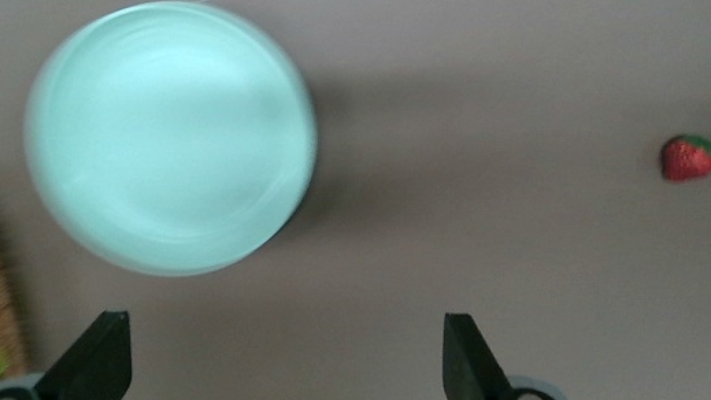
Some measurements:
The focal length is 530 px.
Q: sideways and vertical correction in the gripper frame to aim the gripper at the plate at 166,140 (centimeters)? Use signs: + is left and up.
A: (10.7, 2.9)
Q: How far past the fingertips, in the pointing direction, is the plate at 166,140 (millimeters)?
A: 236
